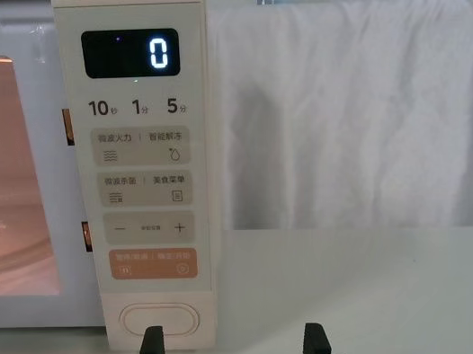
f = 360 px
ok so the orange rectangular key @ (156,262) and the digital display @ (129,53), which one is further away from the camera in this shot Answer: orange rectangular key
